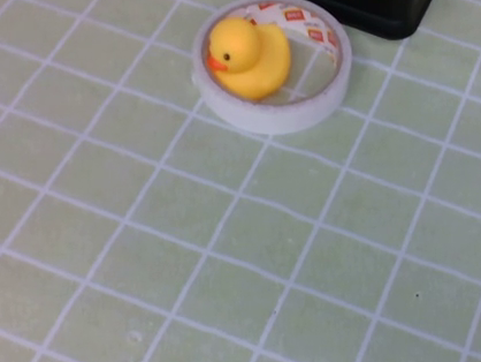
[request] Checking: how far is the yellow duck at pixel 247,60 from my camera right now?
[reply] 39.1 cm
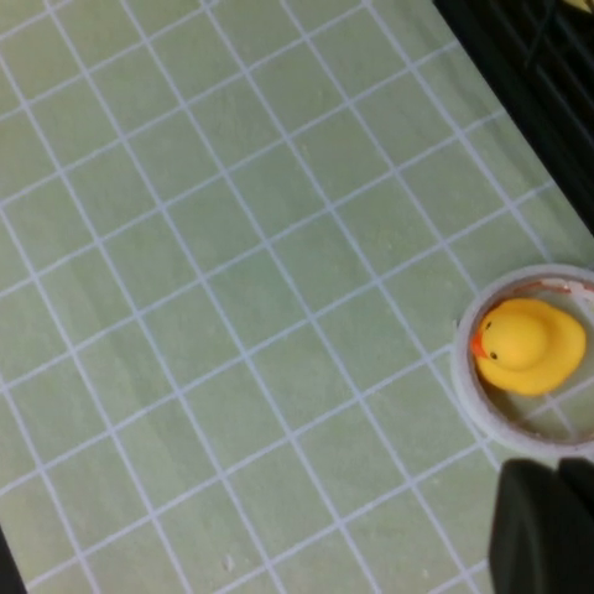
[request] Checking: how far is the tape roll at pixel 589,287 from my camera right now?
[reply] 37.1 cm
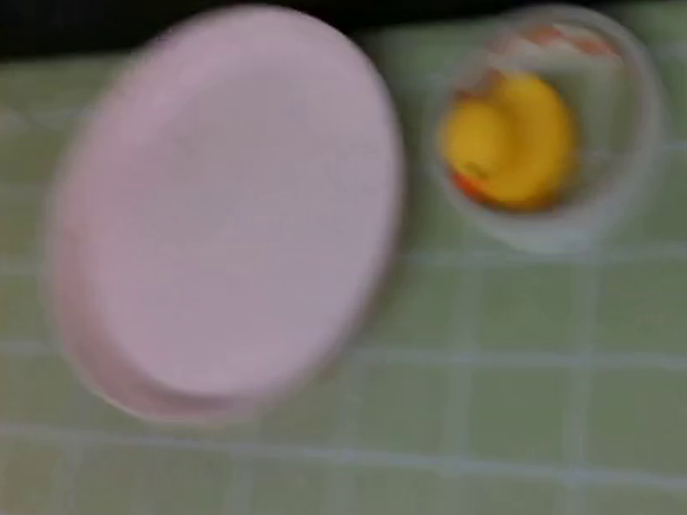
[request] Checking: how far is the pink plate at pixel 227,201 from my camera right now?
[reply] 45.9 cm
